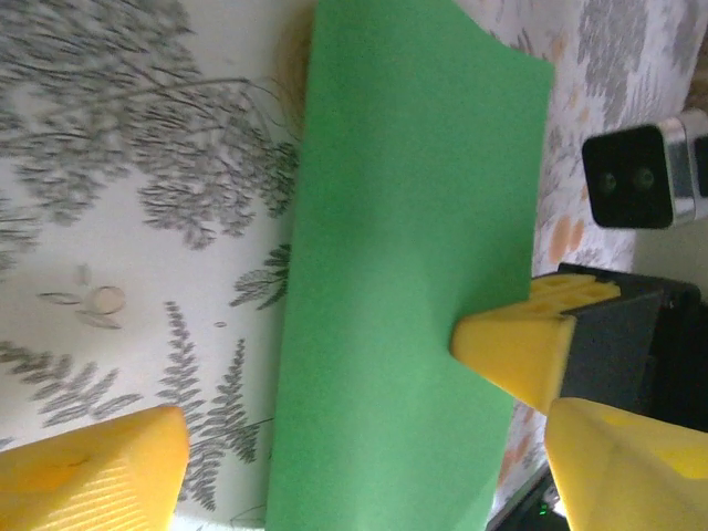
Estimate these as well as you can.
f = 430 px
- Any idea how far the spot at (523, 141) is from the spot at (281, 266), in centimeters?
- Around 9.6 centimeters, point to point.
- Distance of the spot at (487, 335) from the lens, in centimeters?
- About 14.8 centimeters.
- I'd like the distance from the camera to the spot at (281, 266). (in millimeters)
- 142 millimeters from the camera.
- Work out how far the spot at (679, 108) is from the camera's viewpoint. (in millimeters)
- 540 millimeters from the camera.
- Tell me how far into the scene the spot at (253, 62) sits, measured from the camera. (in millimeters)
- It's about 117 millimeters away.
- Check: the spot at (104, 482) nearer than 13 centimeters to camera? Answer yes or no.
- yes
